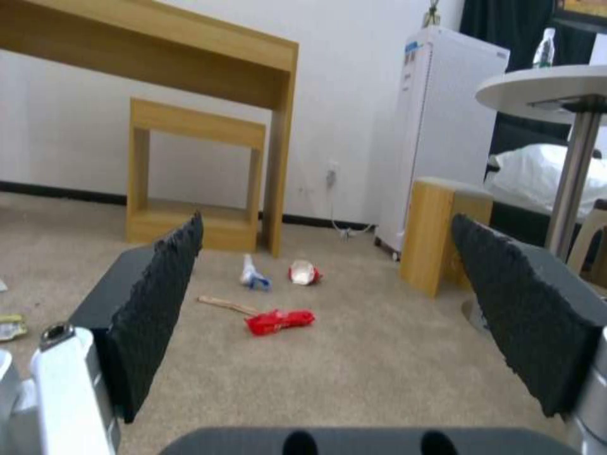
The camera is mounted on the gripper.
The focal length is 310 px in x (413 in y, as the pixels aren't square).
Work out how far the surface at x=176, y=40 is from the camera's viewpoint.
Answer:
roughly 1.26 meters
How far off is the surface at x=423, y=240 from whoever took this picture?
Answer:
roughly 1.47 meters
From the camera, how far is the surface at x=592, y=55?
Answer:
roughly 2.72 meters
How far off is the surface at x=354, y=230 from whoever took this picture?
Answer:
roughly 2.27 meters
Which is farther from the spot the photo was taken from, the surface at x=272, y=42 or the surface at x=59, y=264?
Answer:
the surface at x=272, y=42
